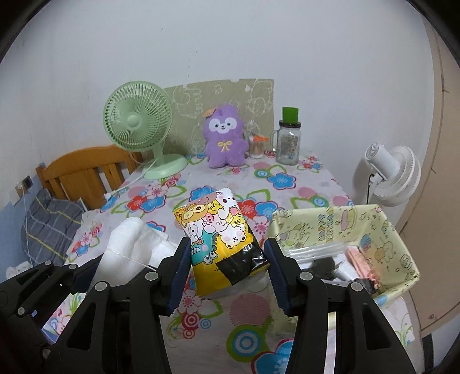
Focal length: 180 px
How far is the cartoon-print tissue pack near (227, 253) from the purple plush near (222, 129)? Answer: 19.7 inches
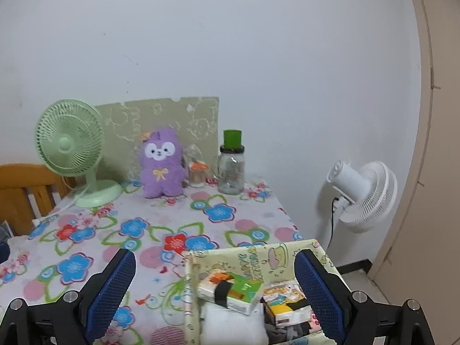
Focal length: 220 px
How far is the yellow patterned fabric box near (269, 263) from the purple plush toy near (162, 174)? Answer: 16.4 inches
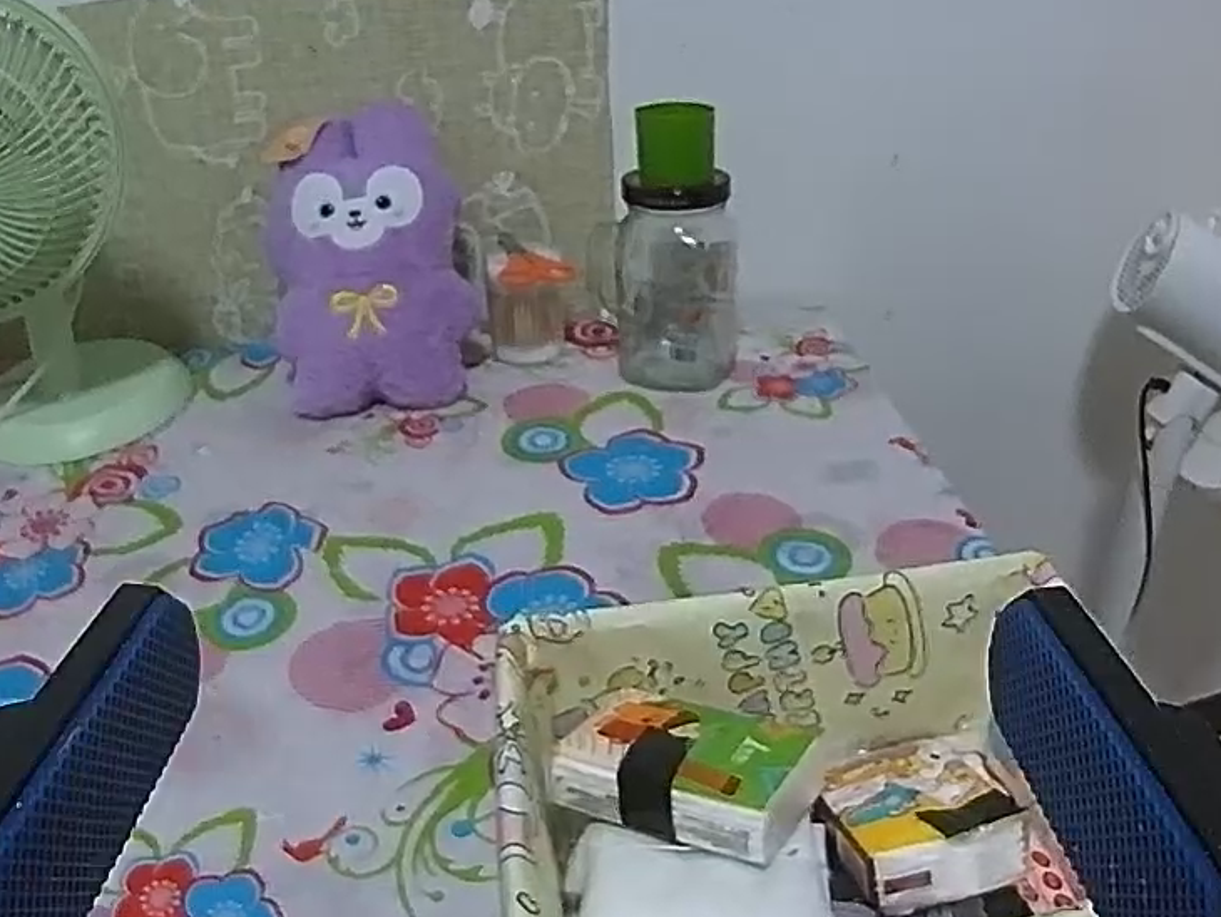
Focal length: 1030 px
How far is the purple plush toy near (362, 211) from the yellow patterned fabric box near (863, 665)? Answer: 18.4 inches
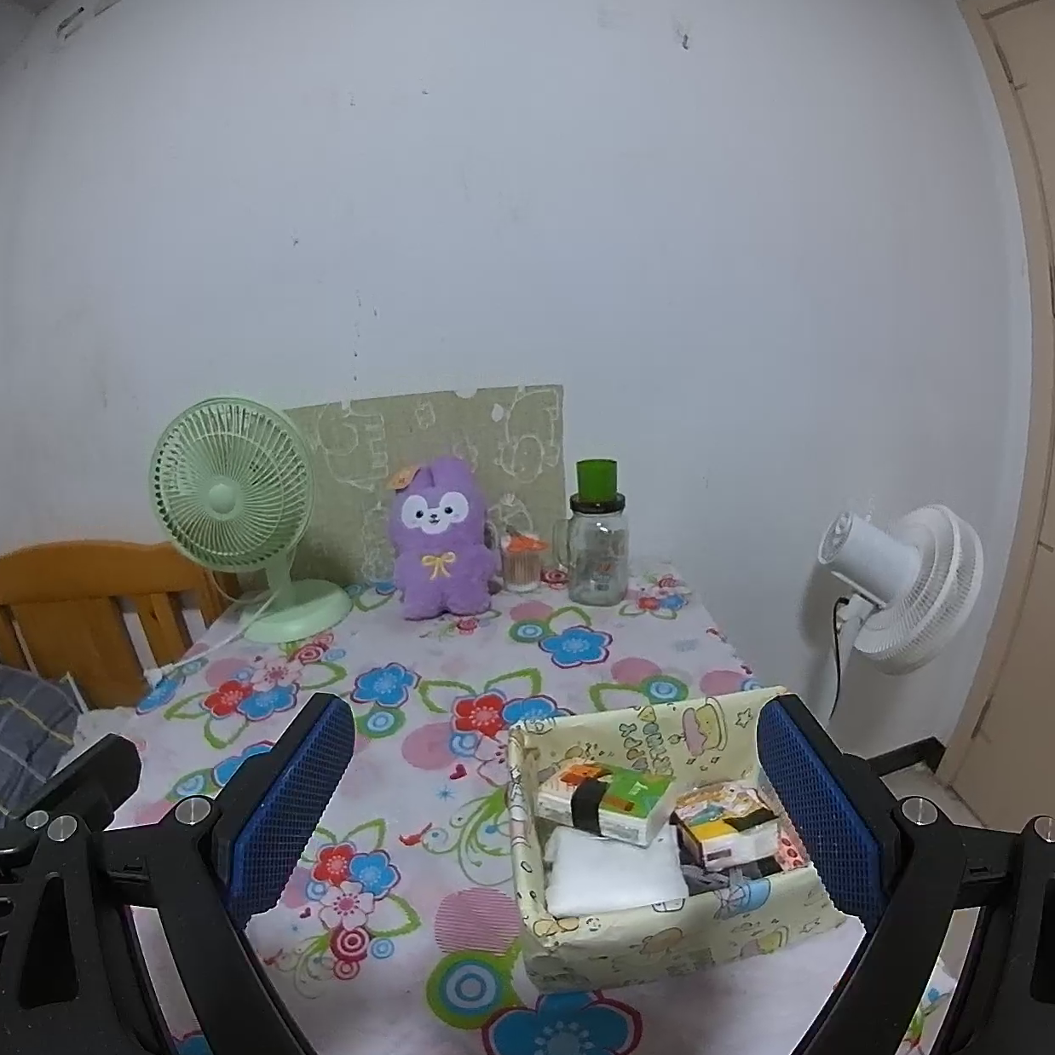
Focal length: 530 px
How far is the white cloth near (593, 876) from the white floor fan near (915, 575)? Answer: 27.8 inches
